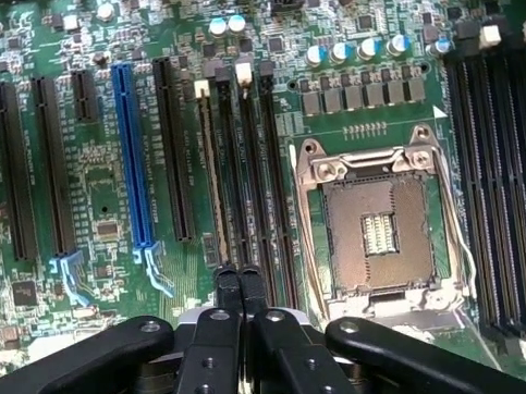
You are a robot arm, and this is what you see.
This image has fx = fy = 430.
The real width of the square processor socket located at (377, 216) is roughly 0.048 m.
Relative to the camera, the green motherboard located at (41, 303) sits at a depth of 0.221 m.
From the lens, the square processor socket located at (377, 216) is about 0.213 m away.
